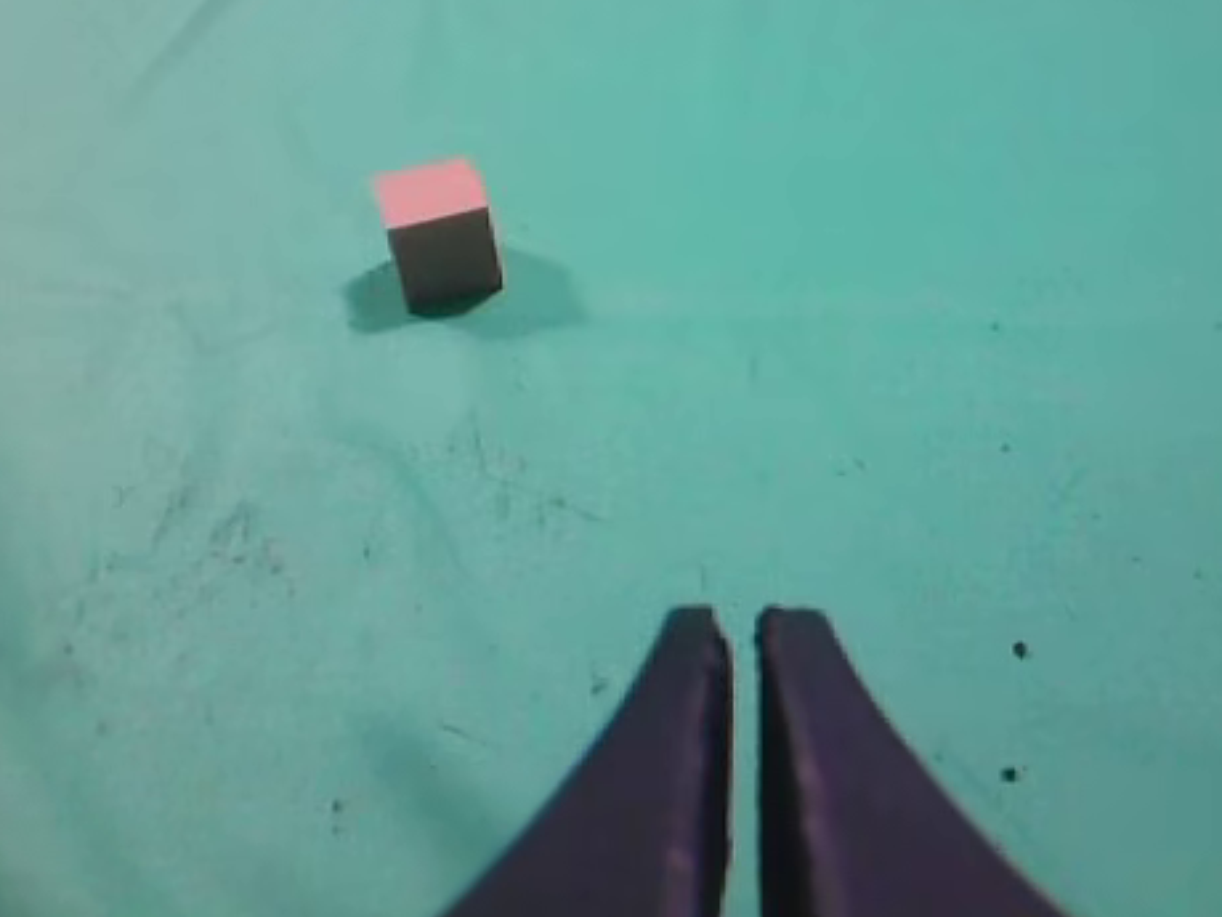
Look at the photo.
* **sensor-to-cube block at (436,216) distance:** 38.8 cm
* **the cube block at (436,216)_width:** 2.9 cm
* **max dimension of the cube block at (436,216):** 4.3 cm
